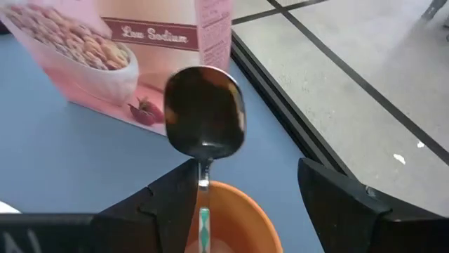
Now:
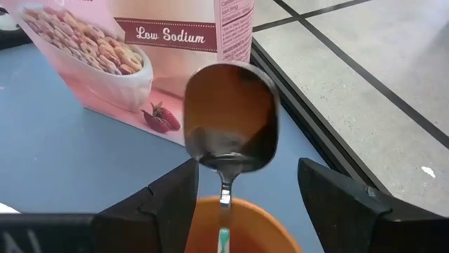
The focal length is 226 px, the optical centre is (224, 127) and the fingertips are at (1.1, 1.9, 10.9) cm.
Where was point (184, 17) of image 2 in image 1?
[167, 19]
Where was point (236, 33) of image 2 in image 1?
[216, 34]
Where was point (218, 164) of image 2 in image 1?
[198, 152]
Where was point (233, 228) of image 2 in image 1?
[213, 208]
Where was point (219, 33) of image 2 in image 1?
[200, 34]
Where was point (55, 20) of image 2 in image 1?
[40, 17]
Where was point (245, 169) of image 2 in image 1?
[220, 155]
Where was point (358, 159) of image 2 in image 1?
[329, 147]
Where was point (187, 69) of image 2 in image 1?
[171, 66]
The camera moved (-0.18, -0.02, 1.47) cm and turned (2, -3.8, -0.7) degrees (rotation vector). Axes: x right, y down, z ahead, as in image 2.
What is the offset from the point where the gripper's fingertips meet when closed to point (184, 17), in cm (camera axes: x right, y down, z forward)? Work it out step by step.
In image 1: (167, 19)
Lens distortion: small
Without the rotation = (167, 19) rotated by (-2, 3.8, 0.7) degrees = (185, 29)
Parallax in y = 29 − 17 = 12 px
Pixels from centre = 29 − 127 = -98 px
Depth = (focal length × move down − pixels from centre × move ahead) ÷ parallax = (226 × (-0.02) − (-98) × 1.47) ÷ 12 = (-4.52 − (-144.06)) ÷ 12 = 139.54 ÷ 12 = 11.6 cm
Right of the camera = (x − centre x) × depth ÷ focal length = (184 − 224) × 11.6 ÷ 226 = -2.1 cm
Down from the camera = (y − centre y) × depth ÷ focal length = (17 − 127) × 11.6 ÷ 226 = -5.6 cm
From the fingertips = (right, down, depth) − fingertips = (-2.1, -5.6, 11.6) − (1.1, 1.9, 10.9) = (-3.2, -7.5, 0.7) cm
Would closing now pinch that exact spot? no
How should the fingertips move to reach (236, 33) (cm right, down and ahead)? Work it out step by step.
In image 1: (216, 34)
Lens distortion: small
Without the rotation = (216, 34) rotated by (-2, 3.8, 0.7) degrees = (232, 43)
Parallax in y = 43 − 33 = 10 px
Pixels from centre = 43 − 127 = -84 px
Depth = (focal length × move down − pixels from centre × move ahead) ÷ parallax = (226 × (-0.02) − (-84) × 1.47) ÷ 10 = (-4.52 − (-123.48)) ÷ 10 = 118.96 ÷ 10 = 11.9 cm
Right of the camera = (x − centre x) × depth ÷ focal length = (236 − 224) × 11.9 ÷ 226 = 0.6 cm
Down from the camera = (y − centre y) × depth ÷ focal length = (33 − 127) × 11.9 ÷ 226 = -4.9 cm
From the fingertips = (right, down, depth) − fingertips = (0.6, -4.9, 11.9) − (1.1, 1.9, 10.9) = (-0.5, -6.8, 1.0) cm
Would closing now pinch that exact spot? no
